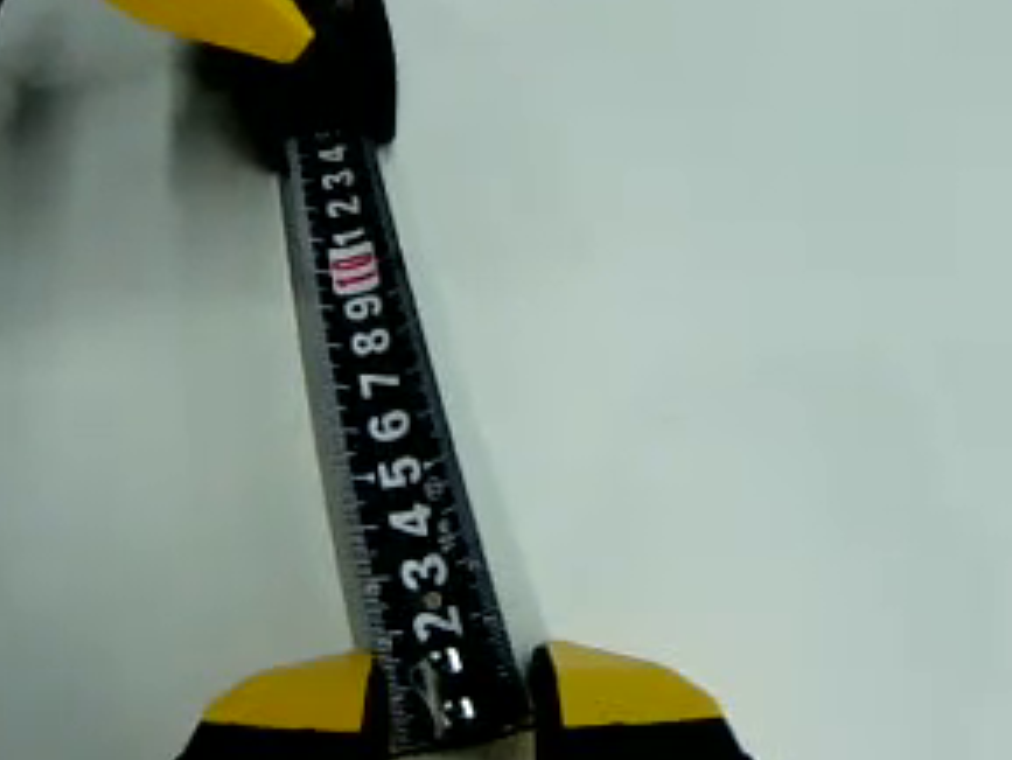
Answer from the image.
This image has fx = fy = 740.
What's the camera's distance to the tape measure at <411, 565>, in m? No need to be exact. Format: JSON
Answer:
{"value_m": 0.12}
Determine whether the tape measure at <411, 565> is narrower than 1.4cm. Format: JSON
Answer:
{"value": false}
